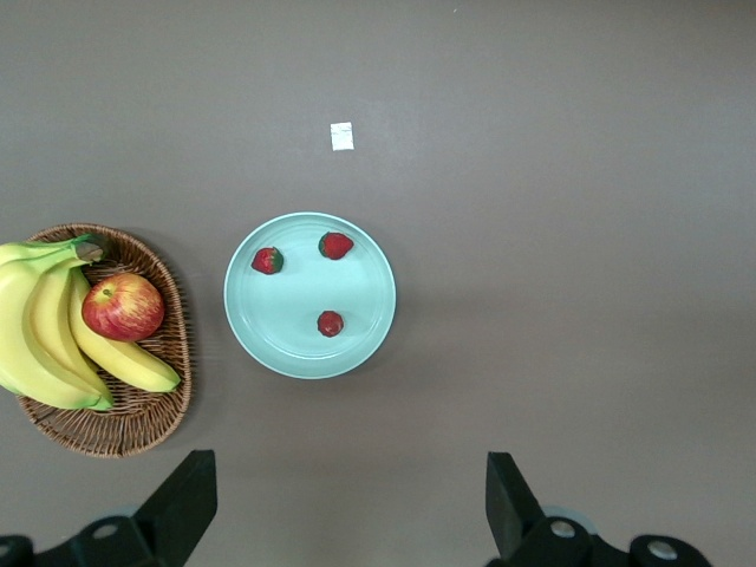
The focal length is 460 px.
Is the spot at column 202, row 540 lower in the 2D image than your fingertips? Yes
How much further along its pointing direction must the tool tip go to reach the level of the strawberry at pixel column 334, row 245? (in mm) Approx. 361 millimetres
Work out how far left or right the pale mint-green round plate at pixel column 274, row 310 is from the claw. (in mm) Left: 120 millimetres
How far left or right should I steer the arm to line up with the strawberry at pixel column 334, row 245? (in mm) Left: 43 millimetres
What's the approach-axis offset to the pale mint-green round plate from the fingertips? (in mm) Approx. 392 millimetres
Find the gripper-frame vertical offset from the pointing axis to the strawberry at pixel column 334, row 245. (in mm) Up: 80 millimetres
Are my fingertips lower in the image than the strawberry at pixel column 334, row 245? Yes
